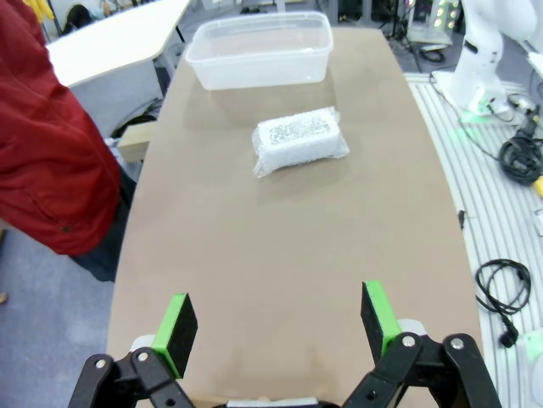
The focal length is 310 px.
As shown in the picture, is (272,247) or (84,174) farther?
(84,174)

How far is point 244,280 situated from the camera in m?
0.463

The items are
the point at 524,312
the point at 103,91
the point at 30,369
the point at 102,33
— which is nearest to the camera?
the point at 524,312

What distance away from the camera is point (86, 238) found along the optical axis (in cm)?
65.5

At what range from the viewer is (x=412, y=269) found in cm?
43.9

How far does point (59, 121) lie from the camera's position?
1.731 ft

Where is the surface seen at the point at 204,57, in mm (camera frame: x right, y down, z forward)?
(-169, -374, 688)

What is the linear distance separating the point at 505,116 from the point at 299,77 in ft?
2.190

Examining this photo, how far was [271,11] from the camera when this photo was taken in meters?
2.658

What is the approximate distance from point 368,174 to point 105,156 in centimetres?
61.0

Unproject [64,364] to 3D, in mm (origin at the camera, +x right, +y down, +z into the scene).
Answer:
(-1137, 844, 1256)

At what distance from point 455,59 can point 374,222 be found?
246.9 cm

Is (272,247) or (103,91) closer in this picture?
(272,247)

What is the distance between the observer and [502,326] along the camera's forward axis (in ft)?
1.564

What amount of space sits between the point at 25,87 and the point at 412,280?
30.61 inches

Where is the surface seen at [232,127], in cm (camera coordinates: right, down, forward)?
(-8.5, -17.2, 62.9)

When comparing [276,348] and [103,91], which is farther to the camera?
[103,91]

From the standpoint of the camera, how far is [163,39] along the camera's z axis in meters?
0.903

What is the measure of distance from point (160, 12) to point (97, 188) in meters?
0.890

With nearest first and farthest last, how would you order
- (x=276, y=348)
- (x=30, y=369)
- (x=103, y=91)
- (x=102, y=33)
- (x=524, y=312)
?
(x=276, y=348) → (x=524, y=312) → (x=102, y=33) → (x=30, y=369) → (x=103, y=91)

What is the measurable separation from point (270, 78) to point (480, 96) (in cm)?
59.8

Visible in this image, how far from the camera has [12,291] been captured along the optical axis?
4.856 ft

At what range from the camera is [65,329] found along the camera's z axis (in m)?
1.355
